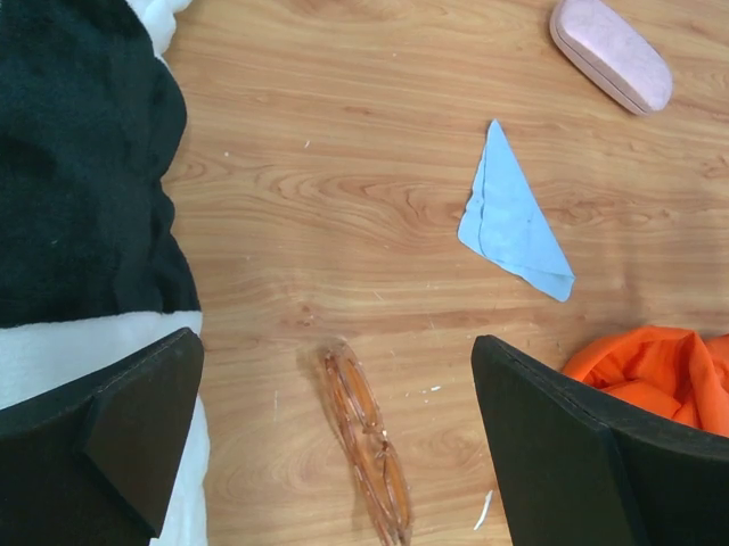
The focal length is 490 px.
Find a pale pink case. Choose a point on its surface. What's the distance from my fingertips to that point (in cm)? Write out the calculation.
Where the fingertips would meet: at (334, 339), depth ≈ 14.9 cm
Pale pink case: at (595, 36), depth ≈ 48.8 cm
Ahead = object depth − fingertip depth = 48.8 − 14.9 = 33.9 cm
Right of the fingertips ≈ 26.0 cm
Down from the fingertips ≈ -26.0 cm
Distance = √(ahead² + right² + down²) = √(33.9² + 26.0² + (-26.0)²) = 50.0 cm
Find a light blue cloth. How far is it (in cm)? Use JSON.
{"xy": [504, 228], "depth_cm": 44.6}
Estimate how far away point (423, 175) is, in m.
0.422
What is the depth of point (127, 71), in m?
0.216
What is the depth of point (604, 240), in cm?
49.4
